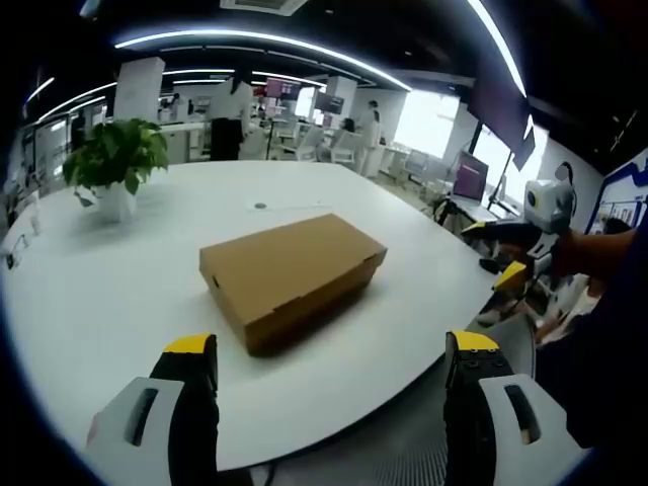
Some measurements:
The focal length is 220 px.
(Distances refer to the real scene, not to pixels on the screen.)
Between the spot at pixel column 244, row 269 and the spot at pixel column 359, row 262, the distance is 7.3 inches.
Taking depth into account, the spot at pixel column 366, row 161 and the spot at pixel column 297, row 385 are 154.6 inches apart.
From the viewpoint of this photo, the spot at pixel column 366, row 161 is 146.8 inches away.
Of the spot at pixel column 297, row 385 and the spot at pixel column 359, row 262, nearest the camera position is the spot at pixel column 297, row 385.
